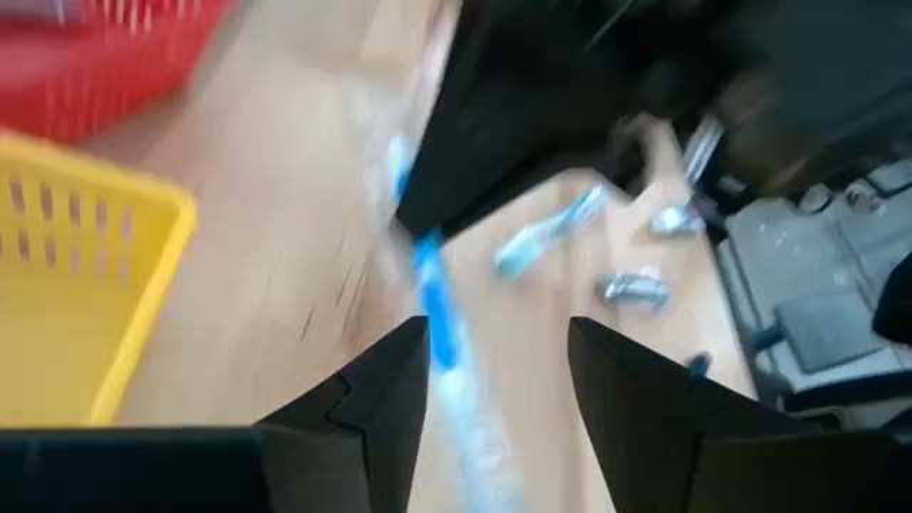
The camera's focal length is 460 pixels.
What is the Euclidean distance from the gripper fingertips to the yellow basket located at [96, 223], in inches? Answer in JSON. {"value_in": 5.3}
Which way is the red basket located at [80, 76] from the fingertips, left or right, and how far, in inches? Answer in JSON. Positive means left. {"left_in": 5.8}
Would the hand remain short of the red basket located at [80, 76] following a 2 in forward move along its axis? Answer in JSON. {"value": true}
